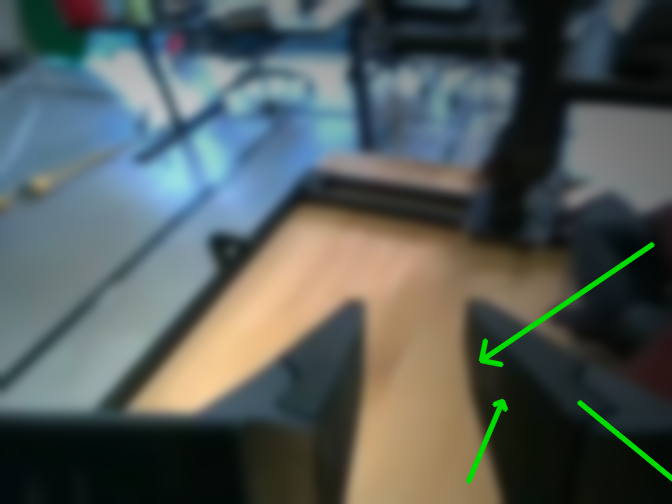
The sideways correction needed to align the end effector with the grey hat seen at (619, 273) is 9 in right.
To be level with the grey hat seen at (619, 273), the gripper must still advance 12 in.
